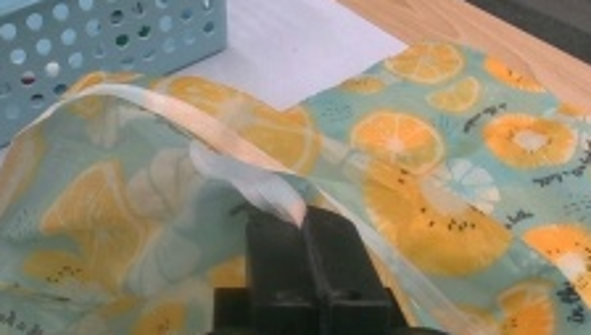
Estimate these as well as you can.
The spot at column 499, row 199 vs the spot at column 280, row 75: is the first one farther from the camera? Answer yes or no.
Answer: no
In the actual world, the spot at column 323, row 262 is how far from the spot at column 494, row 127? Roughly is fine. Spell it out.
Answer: twenty-six centimetres
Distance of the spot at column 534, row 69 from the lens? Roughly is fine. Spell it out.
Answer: forty centimetres
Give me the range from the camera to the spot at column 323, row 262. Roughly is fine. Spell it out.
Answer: nine centimetres
